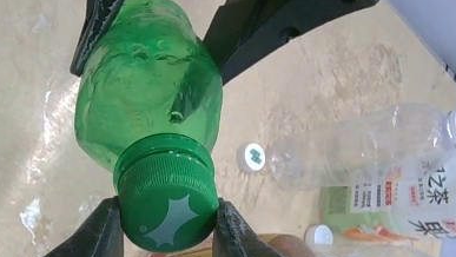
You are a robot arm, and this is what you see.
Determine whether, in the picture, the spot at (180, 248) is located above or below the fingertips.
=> below
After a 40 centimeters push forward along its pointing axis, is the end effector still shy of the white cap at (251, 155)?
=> no
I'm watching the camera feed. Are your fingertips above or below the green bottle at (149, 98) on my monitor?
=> below
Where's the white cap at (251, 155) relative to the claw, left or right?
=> right
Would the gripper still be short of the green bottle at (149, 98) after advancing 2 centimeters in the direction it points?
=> yes
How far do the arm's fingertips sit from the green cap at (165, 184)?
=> around 2 centimeters
